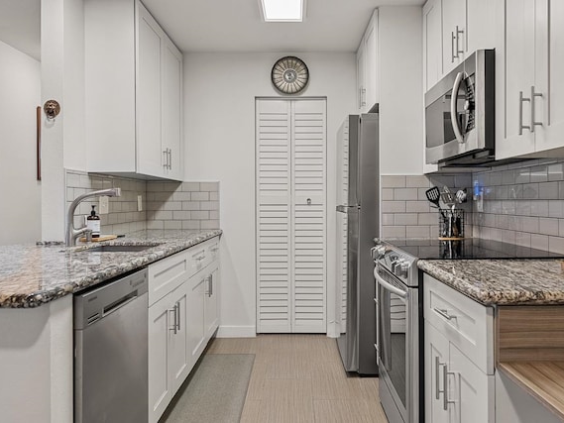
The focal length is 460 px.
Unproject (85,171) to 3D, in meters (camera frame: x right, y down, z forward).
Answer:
(-1.18, -0.24, 2.77)

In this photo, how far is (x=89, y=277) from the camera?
58.2 inches

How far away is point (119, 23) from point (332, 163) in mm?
1949

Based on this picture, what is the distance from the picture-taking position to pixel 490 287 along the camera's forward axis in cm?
124

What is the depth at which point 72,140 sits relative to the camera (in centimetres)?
262

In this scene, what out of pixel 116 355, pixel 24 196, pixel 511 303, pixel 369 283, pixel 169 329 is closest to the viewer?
pixel 511 303

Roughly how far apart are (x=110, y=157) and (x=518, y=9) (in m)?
2.28

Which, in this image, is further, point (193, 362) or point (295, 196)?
point (295, 196)

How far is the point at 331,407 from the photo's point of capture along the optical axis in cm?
258

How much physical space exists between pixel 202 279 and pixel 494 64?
7.44 ft

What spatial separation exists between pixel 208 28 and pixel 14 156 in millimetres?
1821

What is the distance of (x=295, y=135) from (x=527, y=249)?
7.38ft

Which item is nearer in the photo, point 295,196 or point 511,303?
point 511,303

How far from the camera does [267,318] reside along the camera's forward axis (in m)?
3.97

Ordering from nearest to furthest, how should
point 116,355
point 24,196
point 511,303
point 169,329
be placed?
point 511,303 < point 116,355 < point 169,329 < point 24,196

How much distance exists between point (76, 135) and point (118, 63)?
507 millimetres

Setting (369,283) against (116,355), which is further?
(369,283)

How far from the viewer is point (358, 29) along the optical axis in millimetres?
3360

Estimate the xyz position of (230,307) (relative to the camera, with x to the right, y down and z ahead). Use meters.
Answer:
(-0.44, 0.83, 3.95)

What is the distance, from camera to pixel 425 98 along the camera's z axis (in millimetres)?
2706

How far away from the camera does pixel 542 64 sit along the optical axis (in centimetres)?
148

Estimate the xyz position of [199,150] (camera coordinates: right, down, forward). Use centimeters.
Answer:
(-71, -53, 396)

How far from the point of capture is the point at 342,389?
2.82 m
